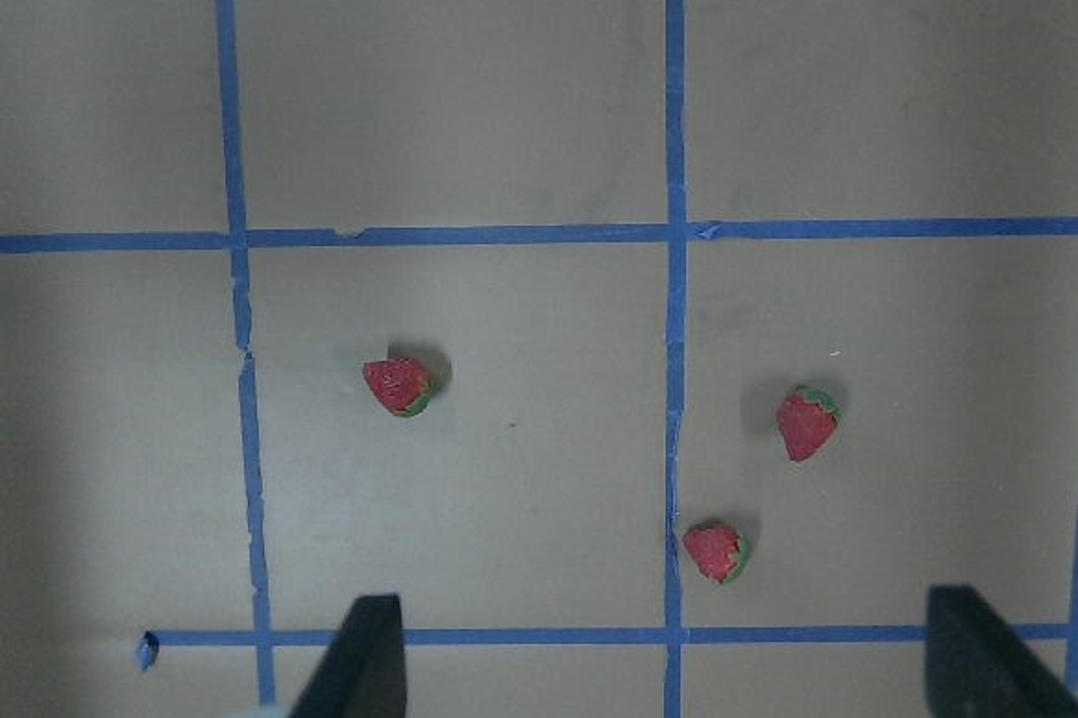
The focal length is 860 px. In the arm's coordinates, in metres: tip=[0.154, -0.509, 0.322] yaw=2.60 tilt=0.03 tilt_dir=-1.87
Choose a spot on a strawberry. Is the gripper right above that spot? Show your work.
Strawberry: pixel (807, 417)
Spot straight below the gripper: (626, 359)
Error right in the picture: about 0.096 m
Error up in the picture: about -0.029 m
Picture right, in the arm's axes = (cos(yaw), sin(yaw)) = (cos(2.60), sin(2.60)) = (-0.857, 0.516)
Picture up, in the arm's axes = (-sin(yaw), cos(yaw)) = (-0.516, -0.857)
Move = error right * picture right + error up * picture up = 0.096 * (-0.857, 0.516) + (-0.029) * (-0.516, -0.857) = (-0.067, 0.074) m
Goal = tip + move = (0.154, -0.509) + (-0.067, 0.074) = (0.087, -0.435) m
Length of the move = sqrt((-0.067)^2 + 0.074^2) = 0.100 m
Lined up (within 0.02 m)? 0.100 >= 0.02, so no
